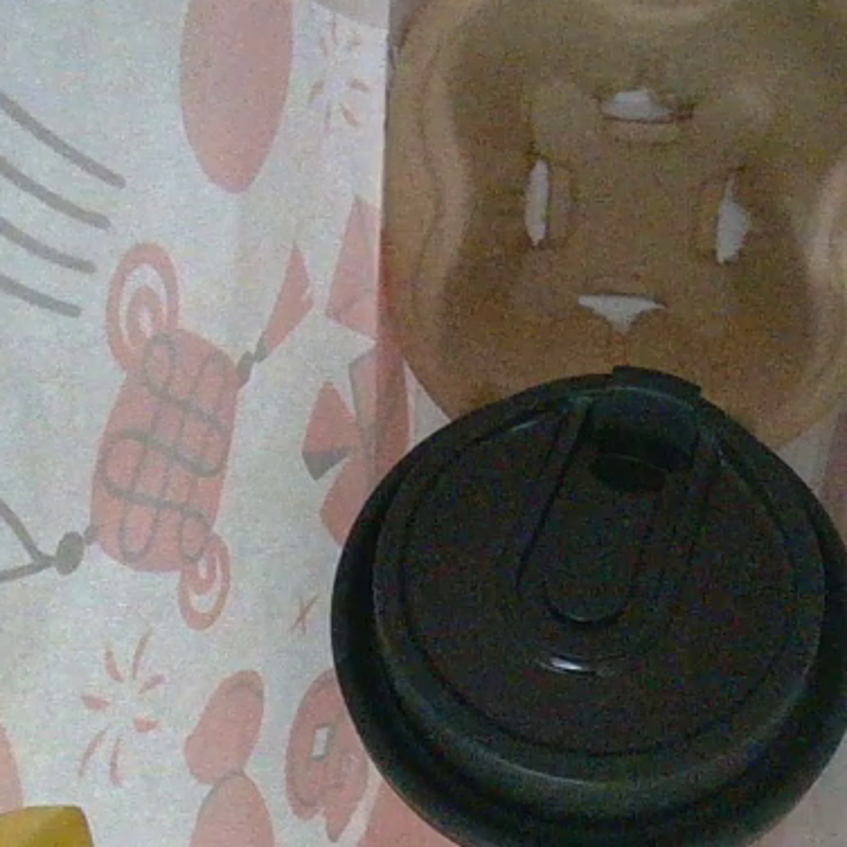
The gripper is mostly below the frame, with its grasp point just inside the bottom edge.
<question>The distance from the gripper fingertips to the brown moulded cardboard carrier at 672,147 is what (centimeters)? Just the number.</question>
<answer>17.7</answer>
